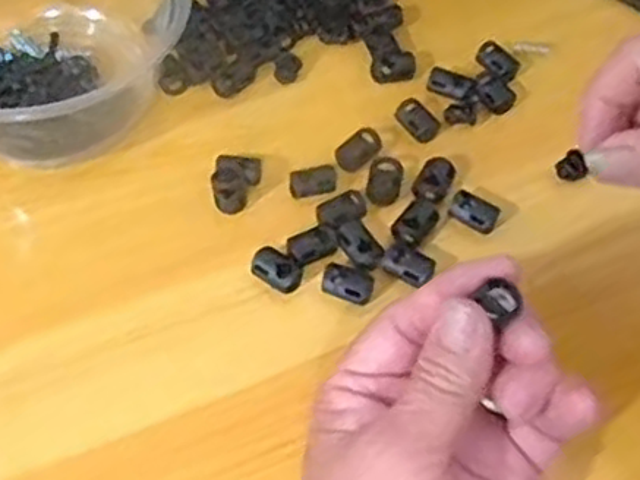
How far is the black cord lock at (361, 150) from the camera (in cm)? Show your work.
Edge pixels: (339, 166), (377, 134)
Actual span ≈ 2.2 cm
Span in pixels = √((377 − 339)² + (166 − 134)²) = 50 px
Focal length ≈ 870 px
Distance from the camera = focal length × actual span / span in pixels = 870 × 2.2 / 50 = 38.3 cm
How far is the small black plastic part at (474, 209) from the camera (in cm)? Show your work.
Edge pixels: (452, 200), (496, 224)
Actual span ≈ 2.1 cm
Span in pixels = √((496 − 452)² + (224 − 200)²) = 50 px
Distance from the camera = focal length × actual span / span in pixels = 870 × 2.1 / 50 = 36.5 cm
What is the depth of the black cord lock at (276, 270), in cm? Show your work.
Edge pixels: (254, 253), (299, 285)
Actual span ≈ 2.2 cm
Span in pixels = √((299 − 254)² + (285 − 253)²) = 55 px
Distance from the camera = focal length × actual span / span in pixels = 870 × 2.2 / 55 = 34.8 cm
